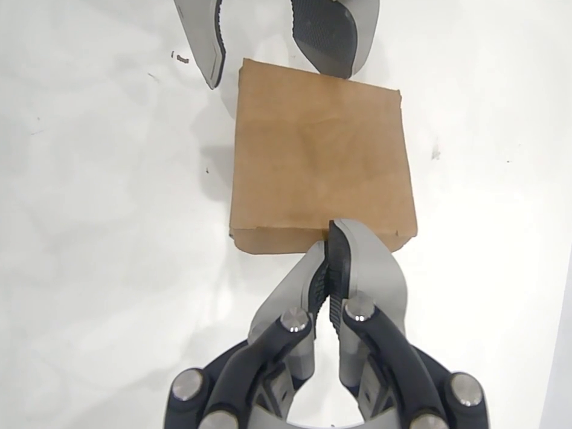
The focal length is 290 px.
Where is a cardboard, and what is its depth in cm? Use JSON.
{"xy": [320, 146], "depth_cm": 12.8}
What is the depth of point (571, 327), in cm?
32.3
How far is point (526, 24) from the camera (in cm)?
26.5
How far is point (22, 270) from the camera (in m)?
0.179
